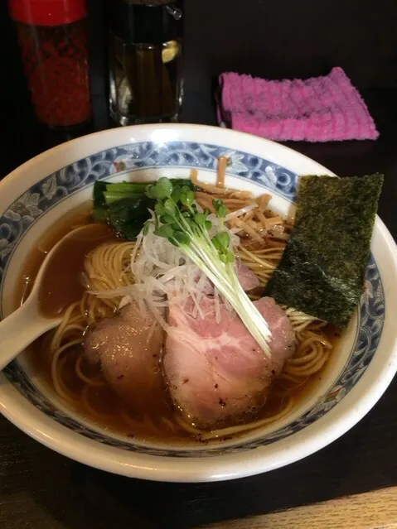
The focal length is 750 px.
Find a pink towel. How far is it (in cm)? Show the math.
Pixel: (296, 108)
Edge pixels: (220, 101), (372, 119)
Span in pixels = sqrt((372 - 220)^2 + (119 - 101)^2) = 153 px
Real span ≈ 10.4 cm
Distance = focal length * real span / span in pixels = 750 * 10.4 / 153 = 51.0 cm
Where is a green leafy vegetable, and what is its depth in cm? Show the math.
Pixel: (204, 247)
Edge pixels: (157, 181), (268, 353)
Span in pixels = sqrt((268 - 157)^2 + (353 - 181)^2) = 205 px
Real span ≈ 9.8 cm
Distance = focal length * real span / span in pixels = 750 * 9.8 / 205 = 35.9 cm
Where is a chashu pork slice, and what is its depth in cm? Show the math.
Pixel: (221, 362)
Edge pixels: (173, 400), (284, 312)
Span in pixels = sqrt((284 - 173)^2 + (400 - 312)^2) = 142 px
Real span ≈ 6.5 cm
Distance = focal length * real span / span in pixels = 750 * 6.5 / 142 = 34.3 cm
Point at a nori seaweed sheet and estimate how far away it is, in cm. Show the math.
Pixel: (327, 247)
Edge pixels: (309, 313), (349, 177)
Span in pixels = sqrt((349 - 309)^2 + (313 - 177)^2) = 142 px
Real span ≈ 7.1 cm
Distance = focal length * real span / span in pixels = 750 * 7.1 / 142 = 37.5 cm
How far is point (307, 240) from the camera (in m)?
0.38
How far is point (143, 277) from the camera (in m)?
0.37
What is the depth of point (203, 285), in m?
0.36
